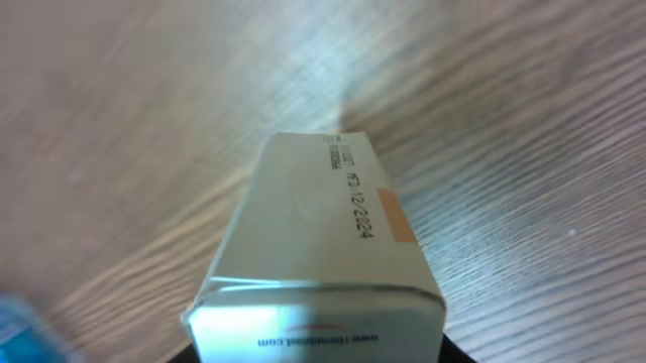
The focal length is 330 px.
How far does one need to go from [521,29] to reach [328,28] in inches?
3.77

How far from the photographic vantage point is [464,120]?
0.581 ft

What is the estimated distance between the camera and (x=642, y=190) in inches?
6.83

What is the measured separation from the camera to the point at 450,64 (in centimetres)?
16.9

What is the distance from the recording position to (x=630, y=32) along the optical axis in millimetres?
153

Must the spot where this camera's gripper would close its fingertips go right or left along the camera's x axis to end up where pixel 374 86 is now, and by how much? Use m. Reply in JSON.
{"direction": "right", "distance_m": 0.030}

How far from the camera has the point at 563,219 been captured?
7.30 inches

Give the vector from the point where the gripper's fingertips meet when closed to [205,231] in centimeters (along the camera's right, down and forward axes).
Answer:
(-8.0, 0.1, 13.4)

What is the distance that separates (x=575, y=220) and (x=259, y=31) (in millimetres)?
207

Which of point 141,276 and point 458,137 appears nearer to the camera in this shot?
point 458,137

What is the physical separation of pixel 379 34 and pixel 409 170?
0.08m

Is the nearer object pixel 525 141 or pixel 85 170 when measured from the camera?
pixel 525 141

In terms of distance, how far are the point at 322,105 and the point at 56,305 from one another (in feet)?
0.95

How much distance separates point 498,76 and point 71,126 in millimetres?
266

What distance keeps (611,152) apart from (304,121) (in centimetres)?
16.5

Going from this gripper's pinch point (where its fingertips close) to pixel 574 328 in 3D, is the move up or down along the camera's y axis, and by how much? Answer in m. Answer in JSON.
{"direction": "down", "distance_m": 0.060}

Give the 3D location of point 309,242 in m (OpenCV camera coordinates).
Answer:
(-0.002, 0.013, 0.068)

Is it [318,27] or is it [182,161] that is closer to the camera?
[318,27]

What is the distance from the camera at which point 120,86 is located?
0.669 ft

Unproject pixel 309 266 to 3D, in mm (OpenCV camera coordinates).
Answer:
(-2, 16, 61)

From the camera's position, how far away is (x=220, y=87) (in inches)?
7.63

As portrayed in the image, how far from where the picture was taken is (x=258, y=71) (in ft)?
0.61

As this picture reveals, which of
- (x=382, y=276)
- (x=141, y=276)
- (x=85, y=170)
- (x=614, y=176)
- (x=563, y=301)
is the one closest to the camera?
(x=382, y=276)

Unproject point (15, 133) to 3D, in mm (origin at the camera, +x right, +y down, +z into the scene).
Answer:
(-215, -33, 229)

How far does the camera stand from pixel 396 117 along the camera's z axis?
0.18m

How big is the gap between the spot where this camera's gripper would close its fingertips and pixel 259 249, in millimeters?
38

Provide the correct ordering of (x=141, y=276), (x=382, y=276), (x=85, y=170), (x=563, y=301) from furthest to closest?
(x=141, y=276)
(x=85, y=170)
(x=563, y=301)
(x=382, y=276)
